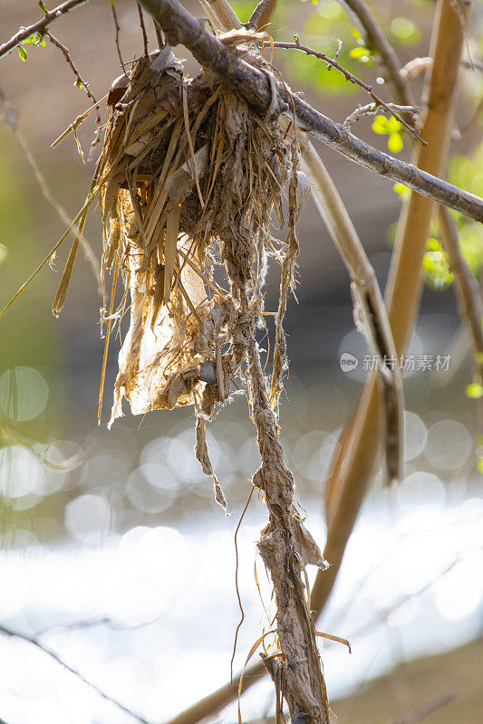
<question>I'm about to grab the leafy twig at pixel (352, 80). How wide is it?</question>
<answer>0.4 cm</answer>
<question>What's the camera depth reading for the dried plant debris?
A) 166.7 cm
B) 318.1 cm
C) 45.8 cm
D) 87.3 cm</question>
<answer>C</answer>
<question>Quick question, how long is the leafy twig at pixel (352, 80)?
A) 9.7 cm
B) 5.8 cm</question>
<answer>A</answer>
